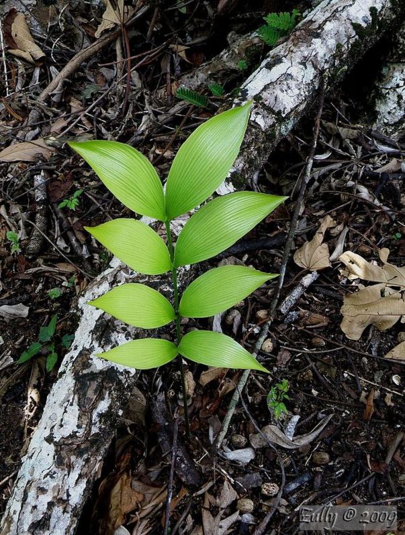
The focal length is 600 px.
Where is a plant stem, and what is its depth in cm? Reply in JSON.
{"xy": [178, 326], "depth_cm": 53.2}
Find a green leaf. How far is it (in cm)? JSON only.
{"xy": [205, 160], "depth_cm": 47.6}
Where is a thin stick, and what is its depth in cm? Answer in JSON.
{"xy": [280, 279], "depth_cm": 67.4}
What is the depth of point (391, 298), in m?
0.648
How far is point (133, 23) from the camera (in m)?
0.949
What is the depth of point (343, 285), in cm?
69.1
